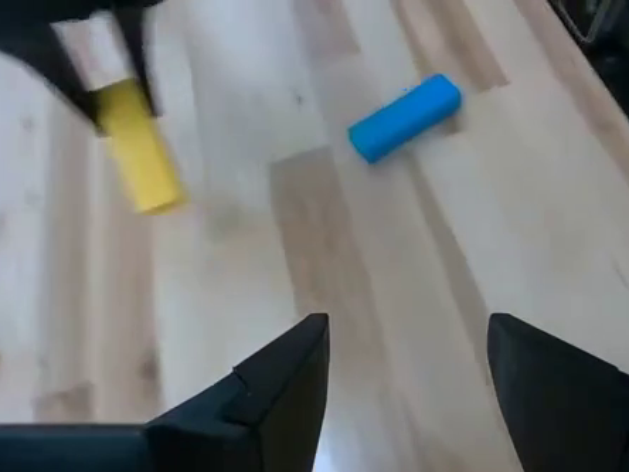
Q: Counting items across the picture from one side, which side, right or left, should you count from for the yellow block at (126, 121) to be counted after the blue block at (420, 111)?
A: right
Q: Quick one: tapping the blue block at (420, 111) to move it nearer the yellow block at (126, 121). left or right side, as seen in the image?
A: right
